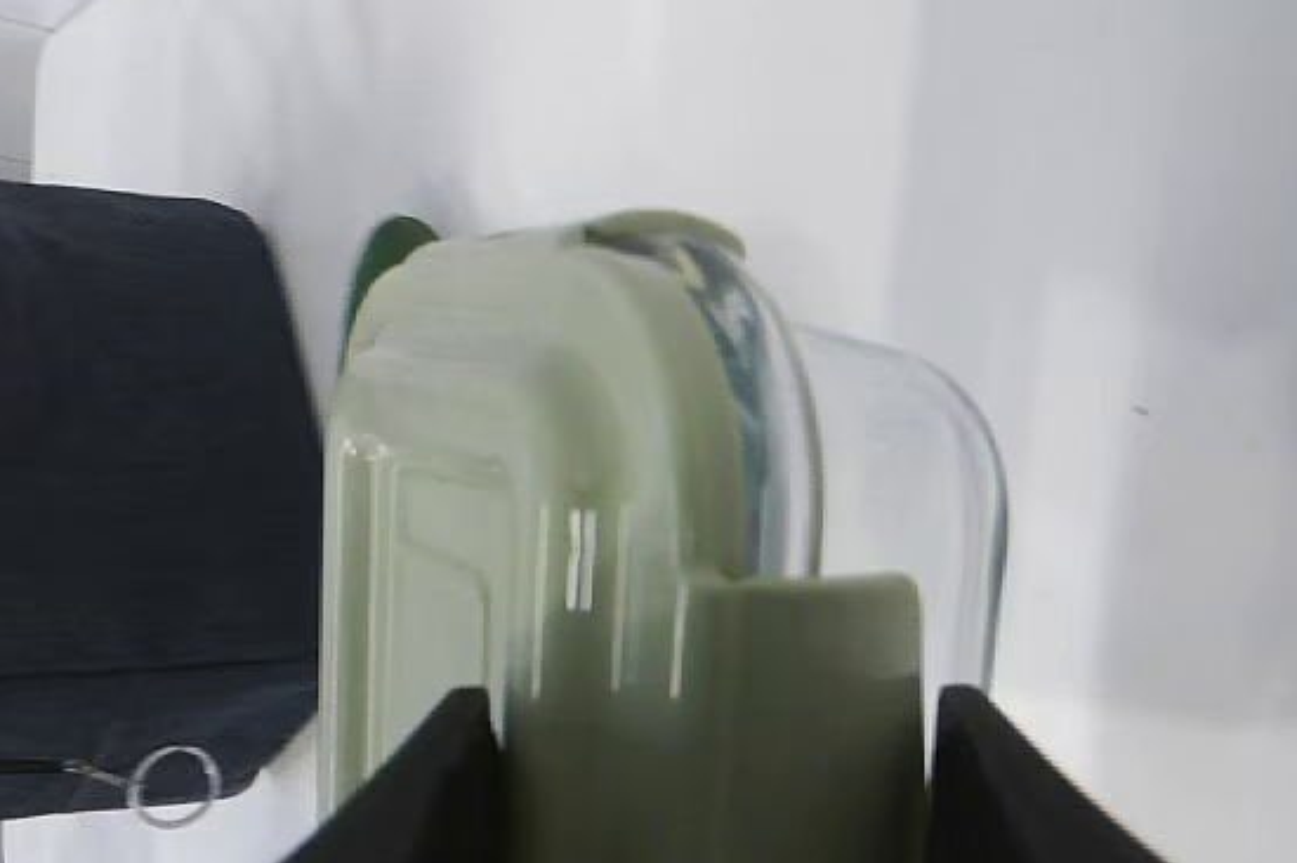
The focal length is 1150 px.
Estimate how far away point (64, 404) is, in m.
0.401
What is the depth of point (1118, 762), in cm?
22.3
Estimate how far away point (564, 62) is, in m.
0.356
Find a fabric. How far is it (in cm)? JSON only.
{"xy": [140, 449], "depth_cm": 41.7}
